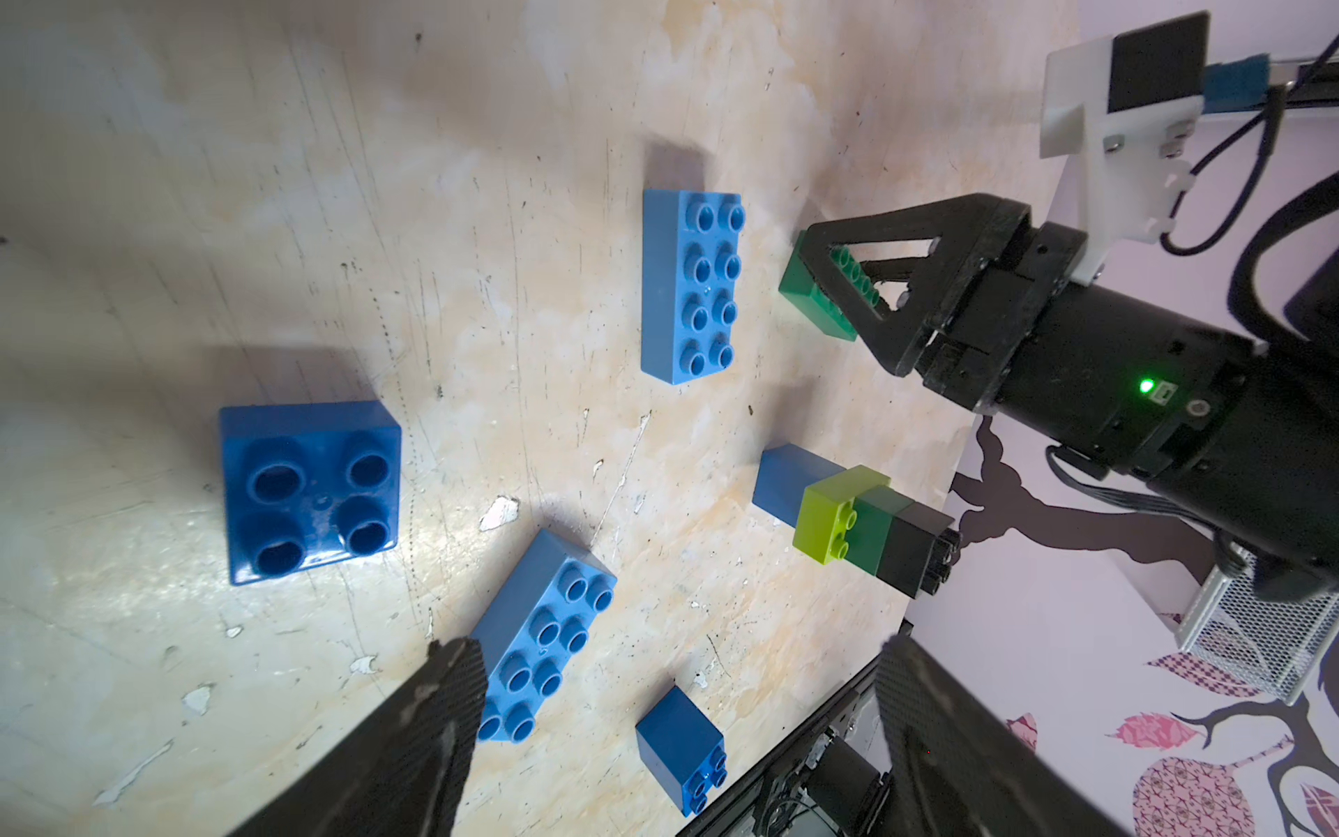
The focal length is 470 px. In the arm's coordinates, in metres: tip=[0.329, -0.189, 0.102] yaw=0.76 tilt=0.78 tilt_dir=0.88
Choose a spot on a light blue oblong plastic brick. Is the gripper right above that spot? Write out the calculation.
Light blue oblong plastic brick: at (547, 632)
Spot straight below the gripper: (488, 491)
Error right in the picture ≈ 0.005 m
Error up in the picture ≈ -0.047 m
Picture right, in the arm's axes = (cos(yaw), sin(yaw)) = (cos(0.76), sin(0.76)) = (0.725, 0.689)
Picture up, in the arm's axes = (-sin(yaw), cos(yaw)) = (-0.689, 0.725)
Move = error right × picture right + error up × picture up = 0.005 × (0.725, 0.689) + (-0.047) × (-0.689, 0.725) = (0.036, -0.031) m
Target = tip + move = (0.329, -0.189) + (0.036, -0.031) = (0.365, -0.220) m
Distance to move = √(0.036² + (-0.031)²) = 0.048 m
Lined up (within 0.02 m)? 0.048 ≥ 0.02, so no
